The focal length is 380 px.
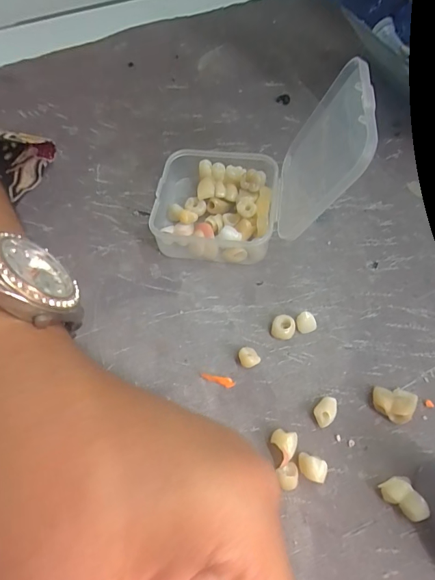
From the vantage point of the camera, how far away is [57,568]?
7.1 centimetres

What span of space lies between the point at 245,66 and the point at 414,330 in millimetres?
196

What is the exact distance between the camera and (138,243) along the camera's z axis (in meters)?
0.187

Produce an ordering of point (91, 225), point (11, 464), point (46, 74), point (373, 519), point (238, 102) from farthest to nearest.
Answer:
point (46, 74), point (238, 102), point (91, 225), point (373, 519), point (11, 464)

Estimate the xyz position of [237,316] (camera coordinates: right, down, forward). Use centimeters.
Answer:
(0.9, 1.1, 16.5)

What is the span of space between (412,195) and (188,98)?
0.143m

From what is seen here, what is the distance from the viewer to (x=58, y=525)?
0.074m

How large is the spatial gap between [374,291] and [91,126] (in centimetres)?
18.2

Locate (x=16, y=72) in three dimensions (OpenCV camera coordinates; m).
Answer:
(-0.139, -0.150, 0.264)

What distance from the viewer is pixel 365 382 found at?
14.8 centimetres

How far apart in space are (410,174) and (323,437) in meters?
0.143

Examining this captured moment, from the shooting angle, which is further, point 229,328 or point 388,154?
point 388,154

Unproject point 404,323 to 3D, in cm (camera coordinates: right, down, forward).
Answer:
(7.8, 1.4, 15.9)

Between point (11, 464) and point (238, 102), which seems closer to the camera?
point (11, 464)

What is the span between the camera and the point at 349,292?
16.8 cm

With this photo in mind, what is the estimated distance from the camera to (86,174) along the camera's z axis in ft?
0.691

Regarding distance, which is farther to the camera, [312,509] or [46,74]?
[46,74]

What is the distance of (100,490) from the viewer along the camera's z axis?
7.7 centimetres

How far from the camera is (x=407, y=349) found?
0.507 ft

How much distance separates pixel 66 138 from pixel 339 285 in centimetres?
17.6

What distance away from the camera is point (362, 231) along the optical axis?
0.183m

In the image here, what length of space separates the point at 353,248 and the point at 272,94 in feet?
0.390

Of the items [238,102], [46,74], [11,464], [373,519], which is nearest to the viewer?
[11,464]
